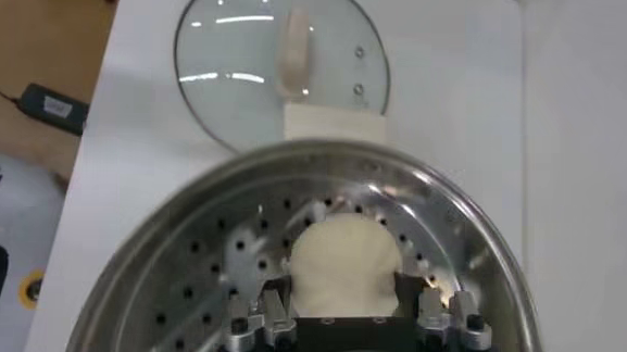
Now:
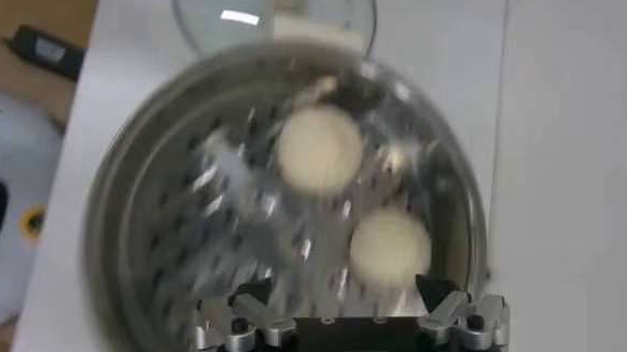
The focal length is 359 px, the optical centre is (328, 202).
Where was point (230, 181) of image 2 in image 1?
[240, 287]
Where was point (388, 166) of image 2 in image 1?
[417, 254]
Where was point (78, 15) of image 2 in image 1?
[86, 72]
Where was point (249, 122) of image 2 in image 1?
[260, 217]
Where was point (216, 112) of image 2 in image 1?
[223, 209]
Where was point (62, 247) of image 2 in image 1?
[52, 349]
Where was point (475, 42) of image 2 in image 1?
[492, 94]
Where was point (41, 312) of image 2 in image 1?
out of view
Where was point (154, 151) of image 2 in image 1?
[152, 261]
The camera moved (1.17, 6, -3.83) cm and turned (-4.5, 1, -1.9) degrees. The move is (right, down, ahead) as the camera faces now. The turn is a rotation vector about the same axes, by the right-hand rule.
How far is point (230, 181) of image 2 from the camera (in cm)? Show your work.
In image 1: (240, 287)
Lens distortion: small
With the camera's turn undone = (240, 287) rotated by (4.5, -1, 1.9) degrees = (232, 255)
Shift in y = 255 − 181 = 74 px
Pixels from centre = 255 − 202 = 53 px
Depth = (focal length × move down − pixels from centre × move ahead) / shift = (359 × 6 − 53 × (-3.83)) / 74 = (2154 − (-202.99)) / 74 = 2356.99 / 74 = 31.9 cm
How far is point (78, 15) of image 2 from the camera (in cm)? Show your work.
In image 1: (86, 72)
Lens distortion: small
With the camera's turn undone = (86, 72) rotated by (4.5, -1, 1.9) degrees = (74, 29)
Shift in y = 29 − 15 = 14 px
Pixels from centre = 29 − 202 = -173 px
Depth = (focal length × move down − pixels from centre × move ahead) / shift = (359 × 6 − (-173) × (-3.83)) / 14 = (2154 − 662.59) / 14 = 1491.41 / 14 = 106.5 cm
